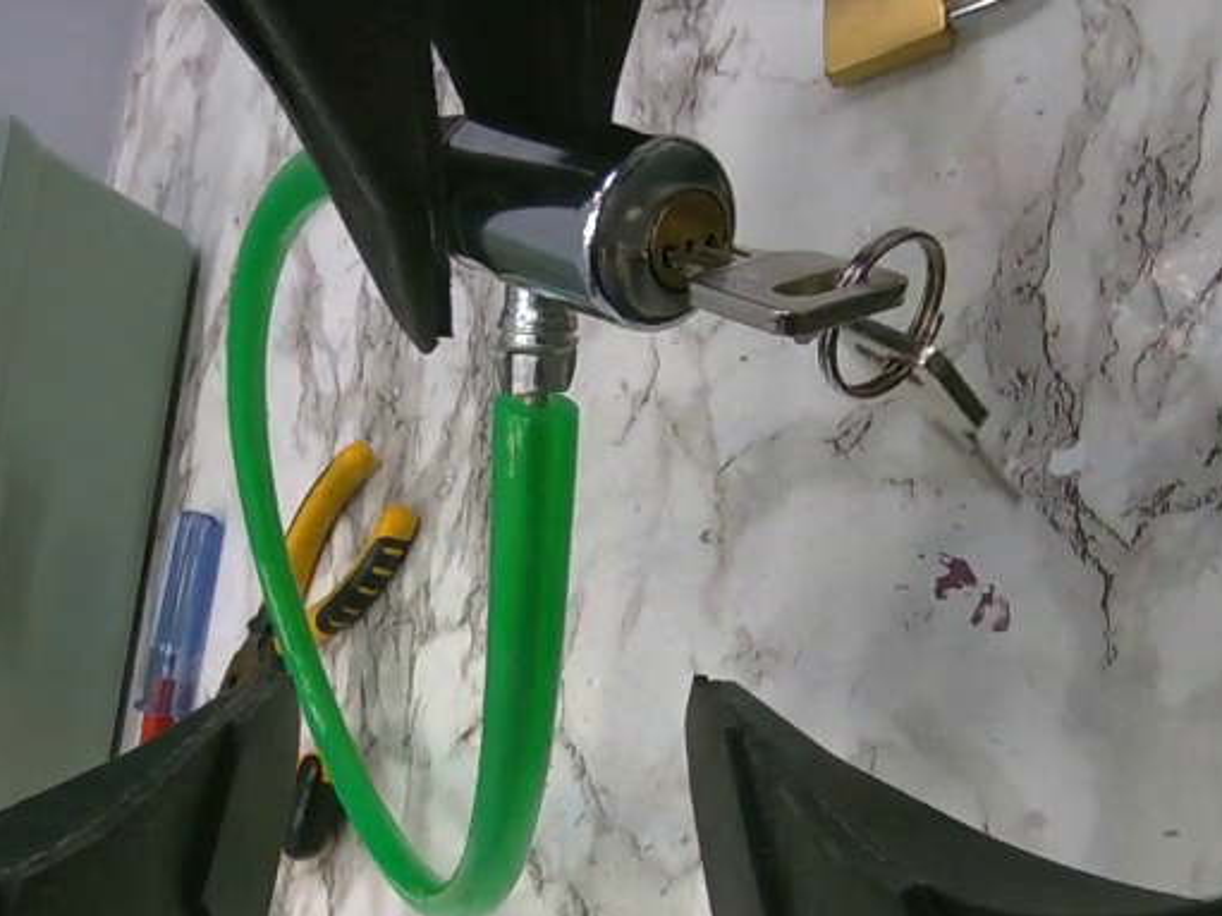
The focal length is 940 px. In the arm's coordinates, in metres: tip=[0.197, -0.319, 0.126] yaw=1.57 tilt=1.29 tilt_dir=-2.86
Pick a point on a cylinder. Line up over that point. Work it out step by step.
Cylinder: pixel (601, 226)
Where the gripper would land: (527, 710)
Offset right in the image ≈ 0.054 m
Offset up in the image ≈ 0.041 m
Image right, in the arm's axes = (cos(yaw), sin(yaw)) = (cos(1.57), sin(1.57)) = (0.001, 1.000)
Image up, in the arm's axes = (-sin(yaw), cos(yaw)) = (-1.000, 0.001)
Move = offset right × image right + offset up × image up = 0.054 × (0.001, 1.000) + 0.041 × (-1.000, 0.001) = (-0.041, 0.054) m
Target = tip + move = (0.197, -0.319) + (-0.041, 0.054) = (0.156, -0.265) m
Length of the move = √((-0.041)² + 0.054²) = 0.068 m
Lined up before moving (within 0.02 m)? 0.068 ≥ 0.02, so no
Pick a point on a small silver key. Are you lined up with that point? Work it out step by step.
Small silver key: pixel (792, 292)
Where the gripper would land: (527, 710)
Offset right in the image ≈ 0.070 m
Offset up in the image ≈ 0.031 m
Image right, in the arm's axes = (cos(yaw), sin(yaw)) = (cos(1.57), sin(1.57)) = (0.001, 1.000)
Image up, in the arm's axes = (-sin(yaw), cos(yaw)) = (-1.000, 0.001)
Move = offset right × image right + offset up × image up = 0.070 × (0.001, 1.000) + 0.031 × (-1.000, 0.001) = (-0.031, 0.070) m
Target = tip + move = (0.197, -0.319) + (-0.031, 0.070) = (0.166, -0.249) m
Length of the move = √((-0.031)² + 0.070²) = 0.077 m
Lined up (within 0.02 m)? 0.077 ≥ 0.02, so no
